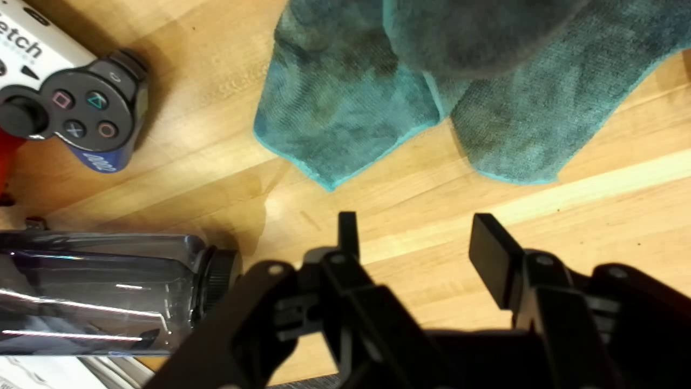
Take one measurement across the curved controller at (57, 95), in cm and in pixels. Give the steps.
True size ≈ 5.6 cm
Opposite edges: (39, 139), (79, 44)
Size in the image = √((79 − 39)² + (139 − 44)²) = 103 px
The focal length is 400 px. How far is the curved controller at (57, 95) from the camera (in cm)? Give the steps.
Distance = focal length × true size / size in the image = 400 × 5.6 / 103 = 21.7 cm
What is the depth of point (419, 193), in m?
0.299
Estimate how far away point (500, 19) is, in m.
0.098
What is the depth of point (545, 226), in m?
0.318
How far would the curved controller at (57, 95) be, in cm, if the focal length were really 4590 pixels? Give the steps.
Distance = focal length × true size / size in the image = 4590 × 5.6 / 103 = 249.6 cm
